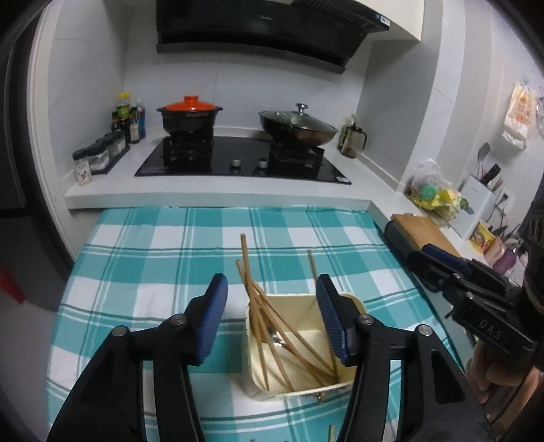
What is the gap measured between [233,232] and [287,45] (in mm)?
823

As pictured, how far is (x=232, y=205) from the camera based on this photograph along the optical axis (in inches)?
22.66

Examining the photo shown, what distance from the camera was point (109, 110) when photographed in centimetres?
59.7

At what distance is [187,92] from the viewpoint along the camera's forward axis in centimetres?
79.5

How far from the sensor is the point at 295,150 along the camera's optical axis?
77.7 cm

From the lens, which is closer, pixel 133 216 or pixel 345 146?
pixel 133 216

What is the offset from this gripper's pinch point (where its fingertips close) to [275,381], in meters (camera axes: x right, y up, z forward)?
(0.009, -0.204, 0.126)

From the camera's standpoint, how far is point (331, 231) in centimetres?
57.7

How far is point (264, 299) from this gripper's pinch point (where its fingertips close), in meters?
0.129

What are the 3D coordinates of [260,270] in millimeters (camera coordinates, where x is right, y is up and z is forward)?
(-19, -94, 431)

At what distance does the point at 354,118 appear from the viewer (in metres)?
0.996

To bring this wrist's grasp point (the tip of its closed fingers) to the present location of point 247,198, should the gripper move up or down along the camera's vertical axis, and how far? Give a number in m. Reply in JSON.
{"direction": "up", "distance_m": 0.108}

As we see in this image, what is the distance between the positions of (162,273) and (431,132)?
104.1 centimetres

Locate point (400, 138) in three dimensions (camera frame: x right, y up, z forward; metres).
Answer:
(0.569, 0.378, 0.731)

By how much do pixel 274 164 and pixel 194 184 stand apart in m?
0.306

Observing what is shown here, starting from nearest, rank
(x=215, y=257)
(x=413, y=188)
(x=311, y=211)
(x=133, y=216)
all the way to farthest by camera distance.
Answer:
1. (x=215, y=257)
2. (x=133, y=216)
3. (x=311, y=211)
4. (x=413, y=188)

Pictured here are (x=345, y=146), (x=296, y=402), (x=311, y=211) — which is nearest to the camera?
(x=296, y=402)

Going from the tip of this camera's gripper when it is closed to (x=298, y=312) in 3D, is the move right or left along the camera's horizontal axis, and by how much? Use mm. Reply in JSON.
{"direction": "right", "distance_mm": 41}

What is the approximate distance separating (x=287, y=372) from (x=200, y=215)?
0.424 meters

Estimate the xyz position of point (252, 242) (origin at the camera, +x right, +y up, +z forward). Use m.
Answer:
(-0.042, -0.040, 0.493)

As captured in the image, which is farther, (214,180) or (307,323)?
(214,180)

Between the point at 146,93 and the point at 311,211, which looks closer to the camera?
the point at 311,211

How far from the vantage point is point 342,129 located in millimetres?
1066

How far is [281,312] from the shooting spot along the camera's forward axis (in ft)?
0.895

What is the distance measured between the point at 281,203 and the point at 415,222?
0.447 metres

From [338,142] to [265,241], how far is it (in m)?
0.892

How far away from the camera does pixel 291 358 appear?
0.957 feet
